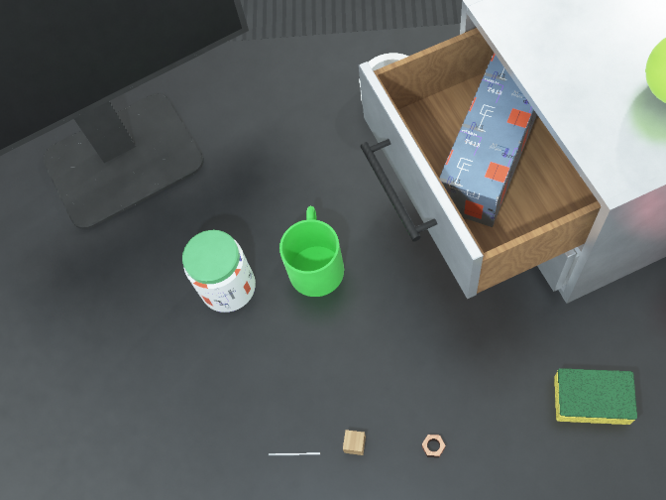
Prompt: does the surface at (x=78, y=27) sit closer to the lens than the surface at (x=84, y=220) does
(yes/no)
Response: yes

Prompt: I want to know how far the jar seen at (x=218, y=271) is from the camera.
Response: about 100 centimetres

Prompt: The jar seen at (x=218, y=271) to the cube seen at (x=354, y=442), how far?
Response: about 28 centimetres

Prompt: Range to the cube seen at (x=354, y=442)?
Response: about 98 centimetres

Prompt: How far is the surface at (x=23, y=64) from me, looking through this camera?
Response: about 98 centimetres

Prompt: Would you say the surface at (x=317, y=400) or the surface at (x=337, y=155) is farther from the camera?
Response: the surface at (x=337, y=155)

Prompt: The surface at (x=540, y=149): more than 200 centimetres from the lens or not? (yes/no)
Response: no

Prompt: Quick one: depth of the surface at (x=462, y=109)?
Response: about 104 centimetres

